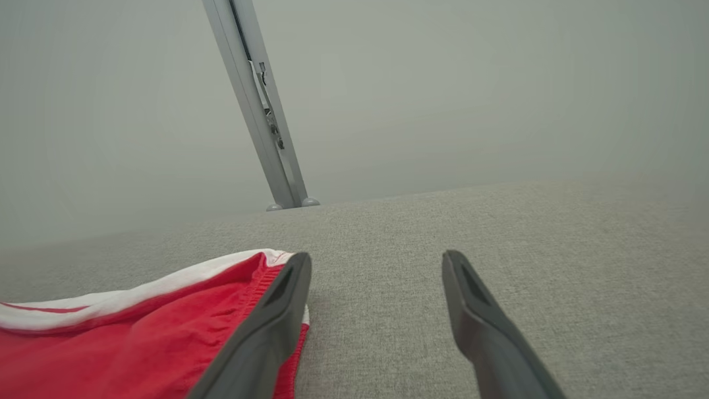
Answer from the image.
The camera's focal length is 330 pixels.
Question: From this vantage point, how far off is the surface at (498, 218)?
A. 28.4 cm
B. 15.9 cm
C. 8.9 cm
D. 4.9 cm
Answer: A

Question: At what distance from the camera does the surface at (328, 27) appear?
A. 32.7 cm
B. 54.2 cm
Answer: B

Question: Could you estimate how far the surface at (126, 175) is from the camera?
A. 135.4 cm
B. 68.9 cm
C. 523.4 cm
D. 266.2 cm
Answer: B

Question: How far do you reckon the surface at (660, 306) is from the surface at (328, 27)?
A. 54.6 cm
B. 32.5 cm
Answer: A

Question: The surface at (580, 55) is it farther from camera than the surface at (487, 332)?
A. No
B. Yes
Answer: B

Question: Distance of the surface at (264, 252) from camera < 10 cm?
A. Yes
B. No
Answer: B

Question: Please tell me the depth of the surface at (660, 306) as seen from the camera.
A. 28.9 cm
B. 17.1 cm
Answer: B

